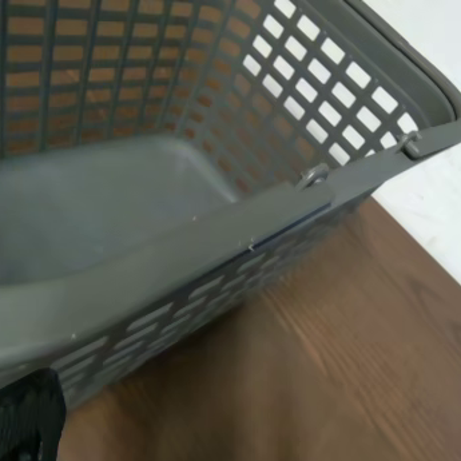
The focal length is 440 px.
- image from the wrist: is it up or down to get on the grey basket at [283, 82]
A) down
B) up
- B
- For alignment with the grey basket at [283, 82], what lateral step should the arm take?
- 6 mm right
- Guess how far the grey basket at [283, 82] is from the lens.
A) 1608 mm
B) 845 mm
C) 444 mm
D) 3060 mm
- C
